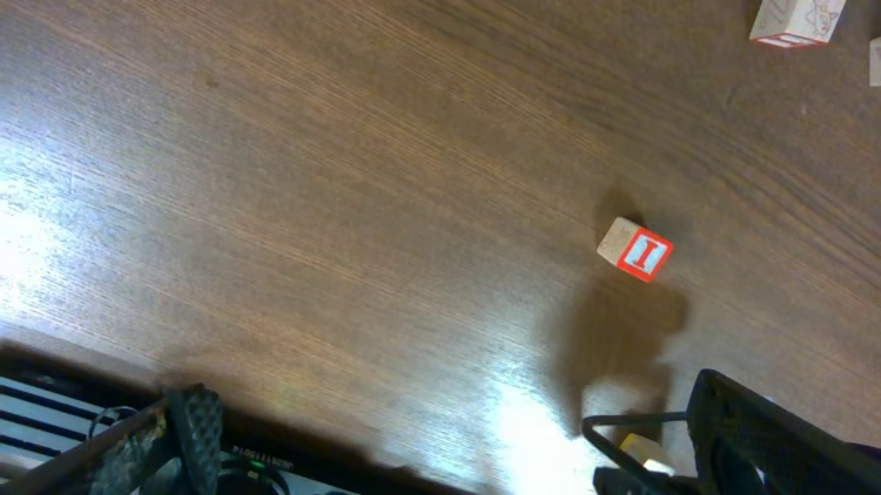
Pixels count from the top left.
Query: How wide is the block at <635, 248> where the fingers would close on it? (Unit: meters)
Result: Just about 0.041 m.
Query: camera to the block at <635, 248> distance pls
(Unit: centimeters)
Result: 29.3 cm or so.
